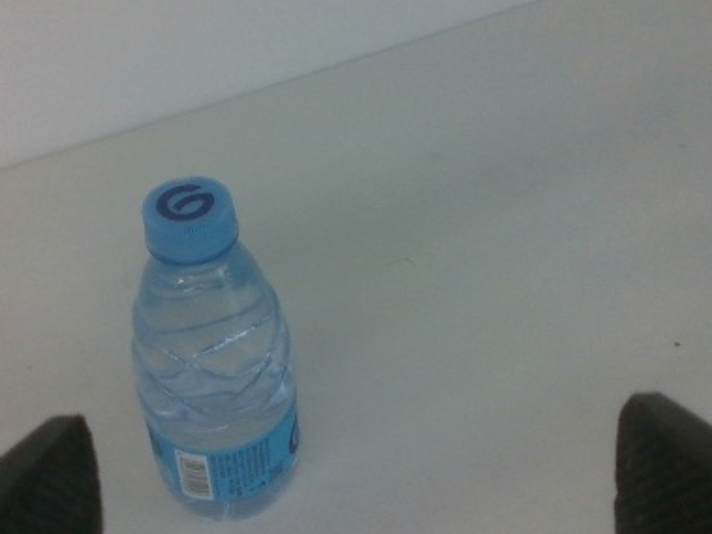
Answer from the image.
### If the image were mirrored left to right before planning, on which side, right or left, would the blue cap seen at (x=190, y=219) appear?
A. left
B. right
B. right

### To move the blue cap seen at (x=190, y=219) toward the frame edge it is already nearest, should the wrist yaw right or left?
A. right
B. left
A. right

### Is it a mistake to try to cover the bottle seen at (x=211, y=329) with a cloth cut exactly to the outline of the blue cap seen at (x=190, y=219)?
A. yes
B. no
A. yes

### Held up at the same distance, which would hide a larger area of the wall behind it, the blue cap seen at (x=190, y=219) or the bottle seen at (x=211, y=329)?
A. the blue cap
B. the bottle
B. the bottle

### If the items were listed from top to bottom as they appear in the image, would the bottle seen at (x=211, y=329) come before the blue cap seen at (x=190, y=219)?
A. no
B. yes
A. no

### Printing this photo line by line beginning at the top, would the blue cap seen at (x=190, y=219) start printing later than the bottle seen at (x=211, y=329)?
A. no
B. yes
A. no

